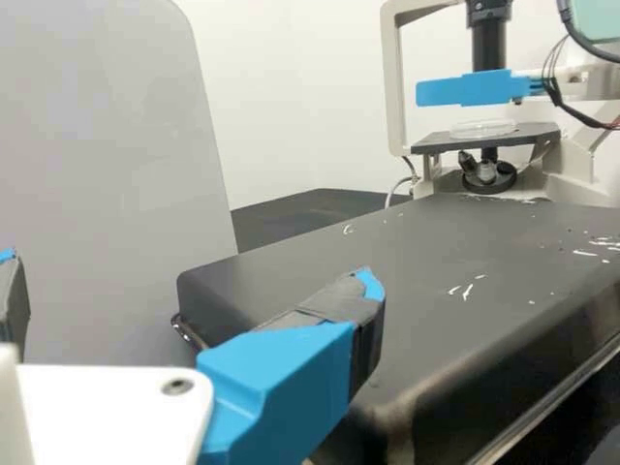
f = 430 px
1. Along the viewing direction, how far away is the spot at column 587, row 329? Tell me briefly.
Estimated at 9.4 in.
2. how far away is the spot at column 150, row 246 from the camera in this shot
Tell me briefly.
That's 14.1 in.
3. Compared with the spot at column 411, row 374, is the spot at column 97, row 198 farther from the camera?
yes
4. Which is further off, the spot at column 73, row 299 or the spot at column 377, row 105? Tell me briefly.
My answer is the spot at column 377, row 105.
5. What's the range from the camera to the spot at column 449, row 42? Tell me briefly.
Roughly 35.7 in from the viewpoint.
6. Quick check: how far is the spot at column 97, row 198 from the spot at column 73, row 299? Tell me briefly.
The distance is about 3.1 in.
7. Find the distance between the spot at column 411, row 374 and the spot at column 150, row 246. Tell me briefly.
roughly 9.9 in
